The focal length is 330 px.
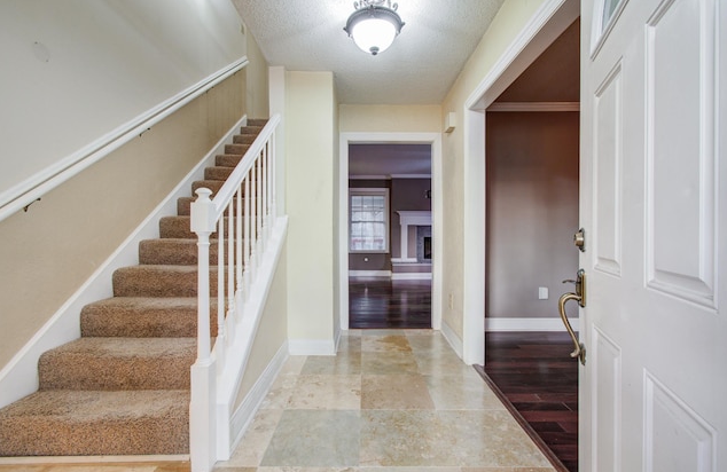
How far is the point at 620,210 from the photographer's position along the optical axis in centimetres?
82

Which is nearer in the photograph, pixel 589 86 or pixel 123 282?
pixel 589 86

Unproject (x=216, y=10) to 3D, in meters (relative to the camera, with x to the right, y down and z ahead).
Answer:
(-1.68, -2.57, 3.79)

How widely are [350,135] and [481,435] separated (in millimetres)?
2856

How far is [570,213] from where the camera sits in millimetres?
3521

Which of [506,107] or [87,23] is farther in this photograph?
[506,107]

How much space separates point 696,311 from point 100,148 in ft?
8.98

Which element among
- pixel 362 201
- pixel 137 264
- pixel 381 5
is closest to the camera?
pixel 381 5

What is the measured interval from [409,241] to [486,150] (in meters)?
4.48

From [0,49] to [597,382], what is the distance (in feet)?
8.94

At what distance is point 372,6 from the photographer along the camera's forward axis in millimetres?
1821

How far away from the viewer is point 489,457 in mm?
1500

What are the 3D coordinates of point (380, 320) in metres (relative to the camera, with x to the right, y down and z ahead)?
(0.20, 1.02, 4.01)

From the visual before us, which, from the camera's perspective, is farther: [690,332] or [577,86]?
[577,86]

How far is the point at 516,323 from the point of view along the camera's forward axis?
355cm

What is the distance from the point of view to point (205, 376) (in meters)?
1.43

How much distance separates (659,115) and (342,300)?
3152mm

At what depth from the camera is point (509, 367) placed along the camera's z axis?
2629 millimetres

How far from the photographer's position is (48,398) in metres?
1.58

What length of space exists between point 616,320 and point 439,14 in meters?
1.94

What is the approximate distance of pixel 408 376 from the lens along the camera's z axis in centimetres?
236

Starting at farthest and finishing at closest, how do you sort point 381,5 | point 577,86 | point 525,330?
1. point 525,330
2. point 577,86
3. point 381,5

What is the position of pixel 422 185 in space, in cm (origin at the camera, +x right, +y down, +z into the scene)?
(142, -123, 800)
